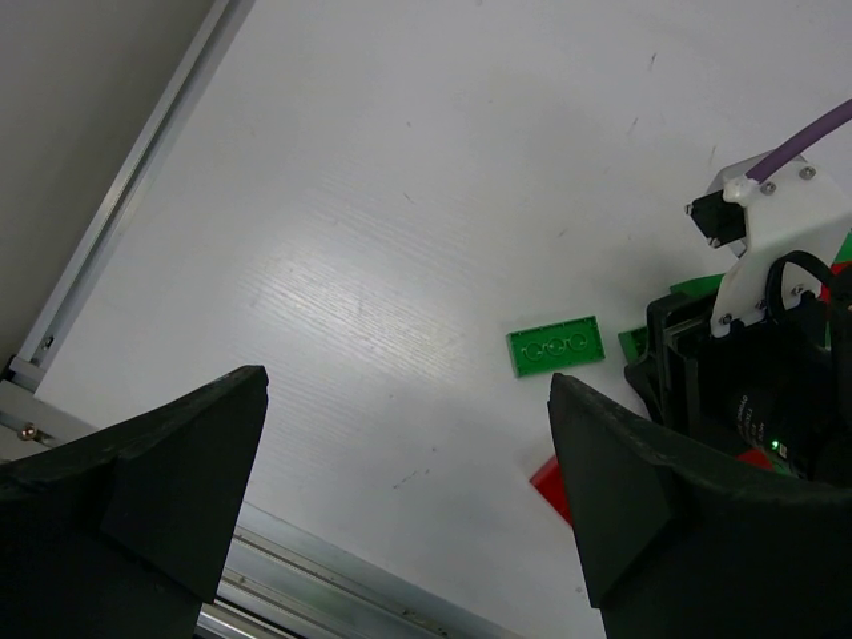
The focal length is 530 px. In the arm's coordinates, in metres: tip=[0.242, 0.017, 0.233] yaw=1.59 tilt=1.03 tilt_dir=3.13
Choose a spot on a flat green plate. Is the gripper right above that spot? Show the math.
Flat green plate: pixel (557, 344)
Where the gripper would land: (400, 392)
Offset right in the image ≈ 0.110 m
Offset up in the image ≈ 0.035 m
Image right, in the arm's axes = (cos(yaw), sin(yaw)) = (cos(1.59), sin(1.59)) = (-0.019, 1.000)
Image up, in the arm's axes = (-sin(yaw), cos(yaw)) = (-1.000, -0.019)
Move = offset right * image right + offset up * image up = 0.110 * (-0.019, 1.000) + 0.035 * (-1.000, -0.019) = (-0.037, 0.109) m
Goal = tip + move = (0.242, 0.017) + (-0.037, 0.109) = (0.205, 0.126) m
Distance to move = sqrt((-0.037)^2 + 0.109^2) = 0.115 m
Lined up (within 0.02 m)? 0.115 >= 0.02, so no
